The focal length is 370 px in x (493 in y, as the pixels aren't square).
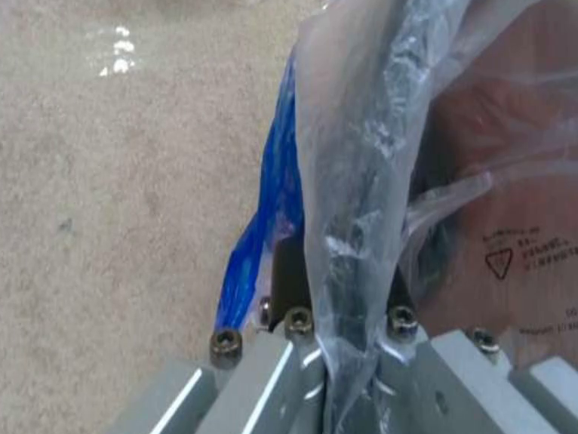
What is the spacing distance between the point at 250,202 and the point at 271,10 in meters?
0.16

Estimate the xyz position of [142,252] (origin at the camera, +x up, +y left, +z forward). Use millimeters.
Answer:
(-28, 155, 388)

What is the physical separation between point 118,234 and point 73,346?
3.81 inches

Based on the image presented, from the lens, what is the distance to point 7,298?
364 mm

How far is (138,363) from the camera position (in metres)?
0.39

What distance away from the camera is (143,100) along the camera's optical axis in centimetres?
39.1

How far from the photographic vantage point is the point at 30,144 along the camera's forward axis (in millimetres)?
371

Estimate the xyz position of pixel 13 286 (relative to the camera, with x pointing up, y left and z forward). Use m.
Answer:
(-0.052, 0.276, 0.365)

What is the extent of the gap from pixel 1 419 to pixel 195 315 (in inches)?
7.95

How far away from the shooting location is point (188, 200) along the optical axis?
39.7 centimetres

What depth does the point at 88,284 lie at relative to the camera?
37.8cm

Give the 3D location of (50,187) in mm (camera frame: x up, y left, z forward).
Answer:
(23, 243, 374)

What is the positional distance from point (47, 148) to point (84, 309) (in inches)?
5.06

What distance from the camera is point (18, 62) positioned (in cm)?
37.0

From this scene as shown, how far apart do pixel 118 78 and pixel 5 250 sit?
0.17 m

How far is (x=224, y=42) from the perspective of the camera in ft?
1.32

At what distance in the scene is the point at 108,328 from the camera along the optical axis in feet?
1.25

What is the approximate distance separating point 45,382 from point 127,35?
0.28 meters
